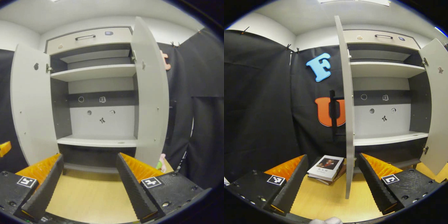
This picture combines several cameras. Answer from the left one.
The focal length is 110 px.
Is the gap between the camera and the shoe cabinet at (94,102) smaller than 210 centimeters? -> yes
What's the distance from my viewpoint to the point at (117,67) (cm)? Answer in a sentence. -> Seen from the camera, the point at (117,67) lies at a depth of 47.0 centimeters.
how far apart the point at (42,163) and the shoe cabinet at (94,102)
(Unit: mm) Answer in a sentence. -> distance from the point at (42,163) to the shoe cabinet at (94,102) is roughly 791 millimeters
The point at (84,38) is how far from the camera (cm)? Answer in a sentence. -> The camera sees the point at (84,38) at a depth of 45.6 centimeters.
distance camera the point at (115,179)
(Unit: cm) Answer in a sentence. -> Relative to the camera, the point at (115,179) sits at a depth of 67.1 centimeters.
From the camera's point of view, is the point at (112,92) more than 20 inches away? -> yes
